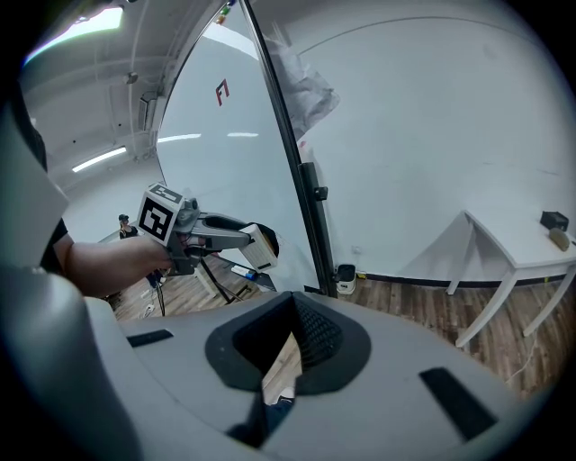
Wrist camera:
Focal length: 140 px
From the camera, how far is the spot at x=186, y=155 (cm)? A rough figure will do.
Approximately 44cm.
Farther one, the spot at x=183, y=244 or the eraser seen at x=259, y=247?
It would be the eraser seen at x=259, y=247.
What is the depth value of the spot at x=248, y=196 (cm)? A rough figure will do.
The depth is 34cm.
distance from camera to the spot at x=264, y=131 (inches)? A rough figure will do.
I'd say 9in.
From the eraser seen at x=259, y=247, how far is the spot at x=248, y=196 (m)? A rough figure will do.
About 0.15m apart.
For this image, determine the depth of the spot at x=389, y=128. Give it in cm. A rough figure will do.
Its depth is about 67cm.
